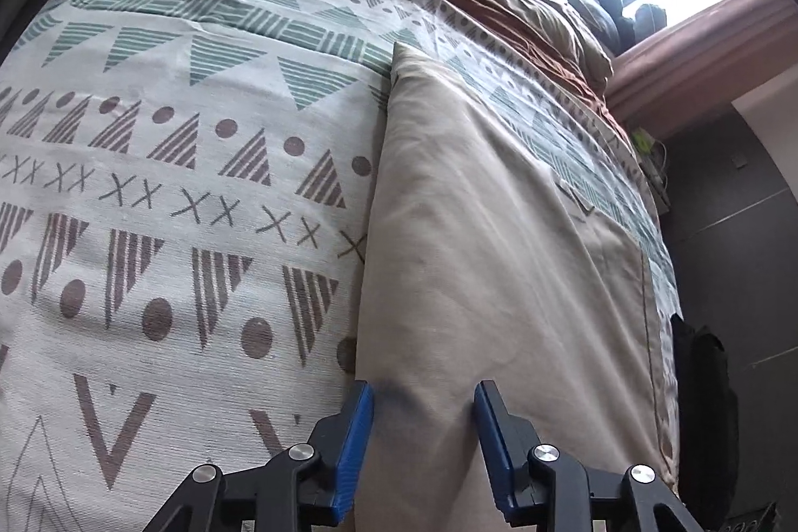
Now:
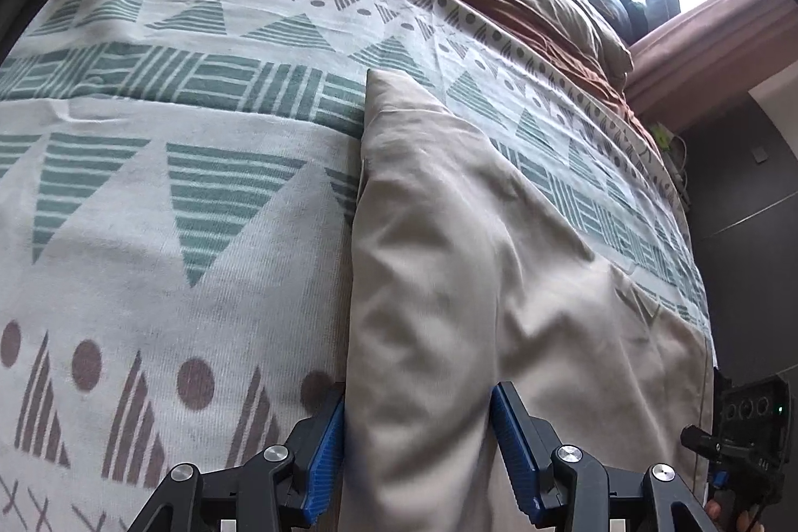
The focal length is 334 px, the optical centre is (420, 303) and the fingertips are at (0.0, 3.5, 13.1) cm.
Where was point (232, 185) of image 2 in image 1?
[318, 80]
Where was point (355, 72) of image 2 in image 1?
[383, 44]
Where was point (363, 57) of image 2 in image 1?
[387, 37]
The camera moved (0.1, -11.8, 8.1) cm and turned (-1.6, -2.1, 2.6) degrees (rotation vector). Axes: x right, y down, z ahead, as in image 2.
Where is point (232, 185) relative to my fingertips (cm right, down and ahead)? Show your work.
Same point in image 1: (318, 80)
Lens distortion: too large to triangulate
Depth ≈ 11.5 cm
Right of the camera ≈ -7.7 cm
Down from the camera ≈ -4.8 cm
Offset = (right, down, depth) - fingertips = (-7.7, -4.8, 11.5) - (0.0, 3.5, 13.1) = (-7.7, -8.3, -1.6) cm
Between the fingers? no
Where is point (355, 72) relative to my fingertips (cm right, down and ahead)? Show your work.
Same point in image 1: (383, 44)
Lens distortion: too large to triangulate
Depth ≈ 17.7 cm
Right of the camera ≈ -4.3 cm
Down from the camera ≈ -15.1 cm
Offset = (right, down, depth) - fingertips = (-4.3, -15.1, 17.7) - (0.0, 3.5, 13.1) = (-4.3, -18.6, 4.6) cm
Between the fingers? no
